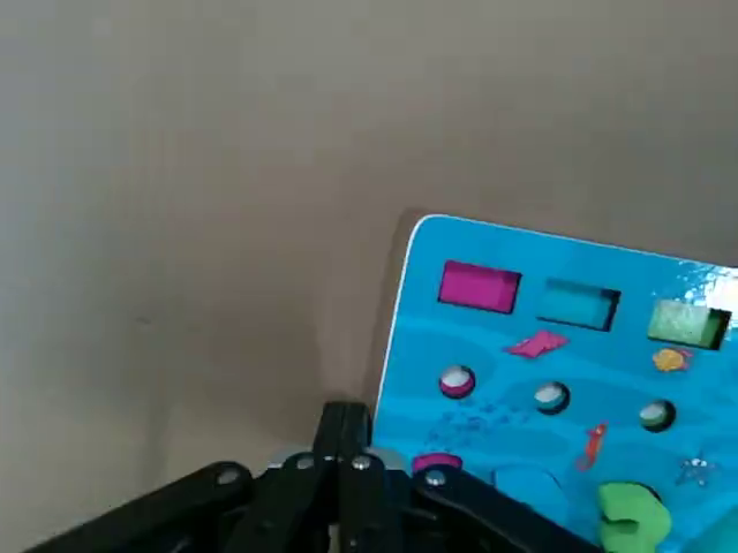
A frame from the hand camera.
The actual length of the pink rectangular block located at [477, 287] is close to 2.5 centimetres.
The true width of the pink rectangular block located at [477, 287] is 1.3 centimetres.
